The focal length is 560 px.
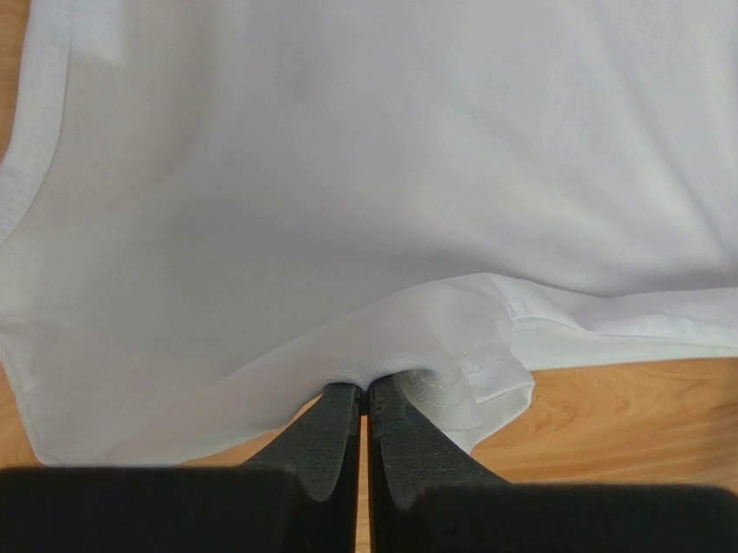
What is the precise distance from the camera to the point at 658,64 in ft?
1.049

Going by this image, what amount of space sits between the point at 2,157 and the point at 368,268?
157mm

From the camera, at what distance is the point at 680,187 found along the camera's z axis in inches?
13.90

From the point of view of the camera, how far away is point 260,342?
26.3cm

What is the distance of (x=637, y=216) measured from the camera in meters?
0.344

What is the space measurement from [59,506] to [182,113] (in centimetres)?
21.6

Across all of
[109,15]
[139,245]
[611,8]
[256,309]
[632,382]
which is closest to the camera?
[109,15]

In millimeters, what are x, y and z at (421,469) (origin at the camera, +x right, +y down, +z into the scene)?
(7, 26, 76)

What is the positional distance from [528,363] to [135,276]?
219 mm

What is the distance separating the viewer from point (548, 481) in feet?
1.185

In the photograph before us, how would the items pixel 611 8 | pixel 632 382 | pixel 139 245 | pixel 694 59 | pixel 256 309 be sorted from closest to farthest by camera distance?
pixel 139 245 < pixel 256 309 < pixel 611 8 < pixel 694 59 < pixel 632 382

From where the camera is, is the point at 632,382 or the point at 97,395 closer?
the point at 97,395

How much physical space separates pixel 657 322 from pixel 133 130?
0.975ft

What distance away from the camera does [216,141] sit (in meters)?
0.232

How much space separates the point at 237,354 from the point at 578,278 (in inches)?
8.09

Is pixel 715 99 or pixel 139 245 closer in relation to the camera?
pixel 139 245

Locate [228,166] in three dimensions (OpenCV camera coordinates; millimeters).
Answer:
(-59, -46, 237)

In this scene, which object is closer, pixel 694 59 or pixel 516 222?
pixel 516 222

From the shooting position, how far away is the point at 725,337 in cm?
35.0

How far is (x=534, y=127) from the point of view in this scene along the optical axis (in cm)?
29.6

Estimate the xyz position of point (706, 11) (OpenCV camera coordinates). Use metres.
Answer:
(0.194, -0.152, 0.324)

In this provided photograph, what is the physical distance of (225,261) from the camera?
247mm

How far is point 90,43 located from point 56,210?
63 millimetres
